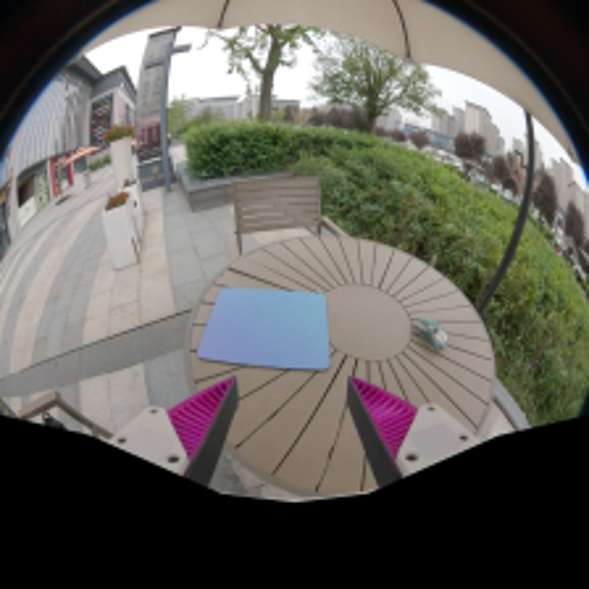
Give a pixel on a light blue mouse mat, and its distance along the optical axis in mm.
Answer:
(266, 327), 486 mm

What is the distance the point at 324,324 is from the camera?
50.0cm

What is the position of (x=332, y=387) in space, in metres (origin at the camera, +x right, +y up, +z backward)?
(0.069, -0.171, -0.391)

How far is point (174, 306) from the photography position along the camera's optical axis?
4.975ft

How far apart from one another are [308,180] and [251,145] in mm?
2425

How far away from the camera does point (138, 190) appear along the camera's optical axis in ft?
7.751

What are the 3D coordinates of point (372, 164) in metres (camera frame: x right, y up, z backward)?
(1.079, 1.807, -2.720)

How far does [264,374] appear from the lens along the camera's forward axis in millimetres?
405

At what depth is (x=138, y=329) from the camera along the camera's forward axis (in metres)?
1.332

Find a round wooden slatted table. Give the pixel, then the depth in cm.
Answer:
(369, 277), 65.4 cm

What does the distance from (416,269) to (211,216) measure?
262.2 cm

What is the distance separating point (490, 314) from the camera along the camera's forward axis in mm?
1212

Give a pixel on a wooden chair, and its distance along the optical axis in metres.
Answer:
[280,206], 1.183 metres

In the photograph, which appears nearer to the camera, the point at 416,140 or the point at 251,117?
the point at 251,117

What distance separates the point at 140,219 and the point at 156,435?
10.628 feet

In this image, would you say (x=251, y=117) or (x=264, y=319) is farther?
(x=251, y=117)

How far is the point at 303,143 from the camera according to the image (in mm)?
3229

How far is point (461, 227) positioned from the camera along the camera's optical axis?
1501 millimetres

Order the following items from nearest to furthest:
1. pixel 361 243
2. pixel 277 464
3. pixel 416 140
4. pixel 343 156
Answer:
1. pixel 277 464
2. pixel 361 243
3. pixel 343 156
4. pixel 416 140

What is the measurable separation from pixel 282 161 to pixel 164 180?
2697 millimetres

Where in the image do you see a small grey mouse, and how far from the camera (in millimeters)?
[435, 337], 451 millimeters

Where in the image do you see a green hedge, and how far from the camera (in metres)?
[395, 172], 2.476 metres
